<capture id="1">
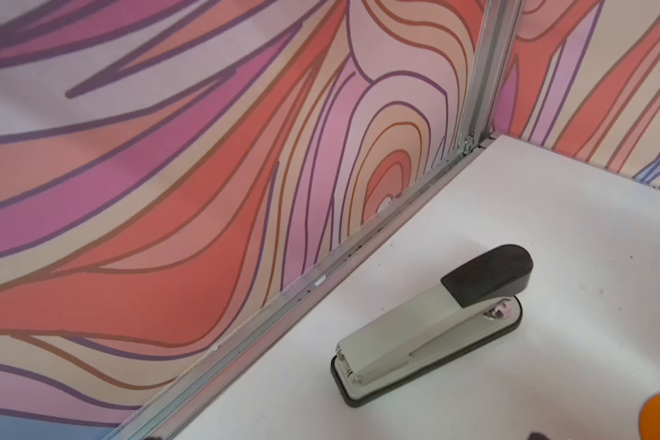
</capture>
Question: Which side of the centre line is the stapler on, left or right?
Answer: Right.

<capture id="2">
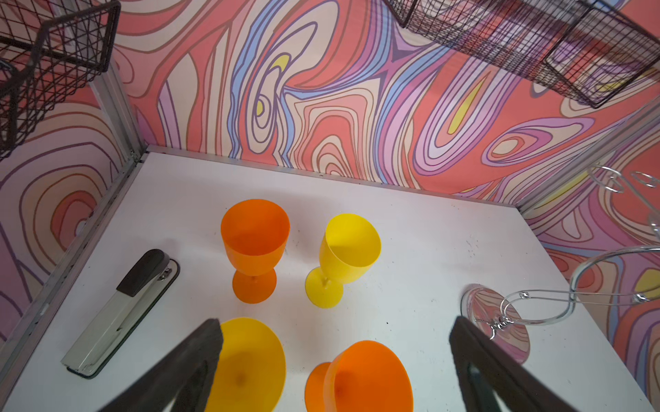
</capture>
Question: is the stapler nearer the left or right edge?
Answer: Left.

